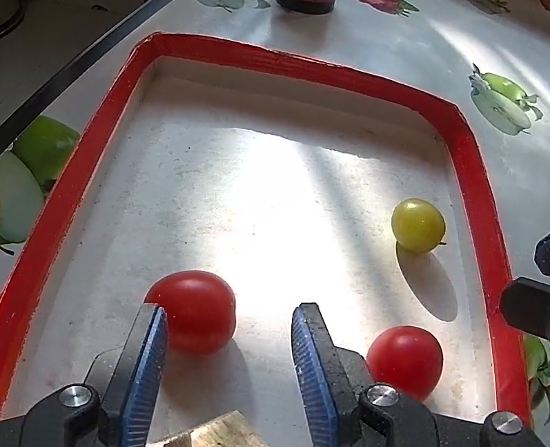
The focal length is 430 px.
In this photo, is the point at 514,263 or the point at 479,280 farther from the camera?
the point at 514,263

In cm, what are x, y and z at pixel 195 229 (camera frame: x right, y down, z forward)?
(-3.6, 0.3, 19.2)

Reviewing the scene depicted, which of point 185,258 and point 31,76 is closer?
point 185,258

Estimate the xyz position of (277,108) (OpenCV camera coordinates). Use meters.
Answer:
(0.002, -0.069, 0.252)

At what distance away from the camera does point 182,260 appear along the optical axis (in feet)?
0.597

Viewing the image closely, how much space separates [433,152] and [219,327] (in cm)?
18.6

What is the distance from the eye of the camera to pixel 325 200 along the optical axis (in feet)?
0.716

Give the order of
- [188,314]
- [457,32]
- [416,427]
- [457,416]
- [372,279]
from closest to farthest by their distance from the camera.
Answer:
[416,427]
[188,314]
[457,416]
[372,279]
[457,32]

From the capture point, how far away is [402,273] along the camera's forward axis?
0.202 m

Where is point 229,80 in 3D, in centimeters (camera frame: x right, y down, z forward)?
(-2.7, -8.8, 25.1)

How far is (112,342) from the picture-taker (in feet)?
0.504

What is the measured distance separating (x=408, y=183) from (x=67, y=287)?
188 millimetres

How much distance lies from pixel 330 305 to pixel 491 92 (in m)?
0.266

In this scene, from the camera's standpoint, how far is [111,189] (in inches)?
7.68

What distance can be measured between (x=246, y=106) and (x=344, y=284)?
4.83 inches

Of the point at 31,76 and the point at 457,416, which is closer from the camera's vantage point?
the point at 457,416

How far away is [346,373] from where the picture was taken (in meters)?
0.091

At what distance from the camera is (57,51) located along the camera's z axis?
1.436 m

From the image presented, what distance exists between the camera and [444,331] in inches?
7.43

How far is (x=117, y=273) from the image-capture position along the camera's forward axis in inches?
6.75

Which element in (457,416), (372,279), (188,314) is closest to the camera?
(188,314)

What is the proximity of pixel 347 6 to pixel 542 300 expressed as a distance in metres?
0.343
